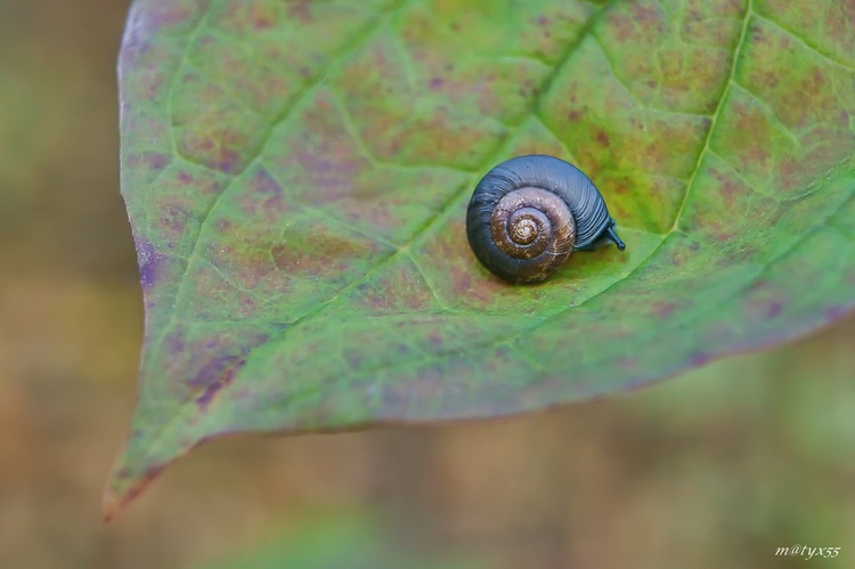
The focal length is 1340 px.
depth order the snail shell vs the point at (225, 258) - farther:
the snail shell
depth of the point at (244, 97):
12.4 cm
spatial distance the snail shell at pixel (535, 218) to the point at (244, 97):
3.3 cm
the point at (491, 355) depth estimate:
10.3 cm
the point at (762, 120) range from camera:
11.7 cm
